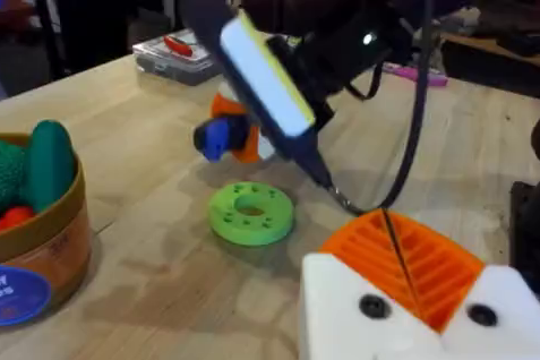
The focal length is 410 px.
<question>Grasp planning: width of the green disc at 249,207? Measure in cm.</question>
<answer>Maybe 8.6 centimeters.</answer>
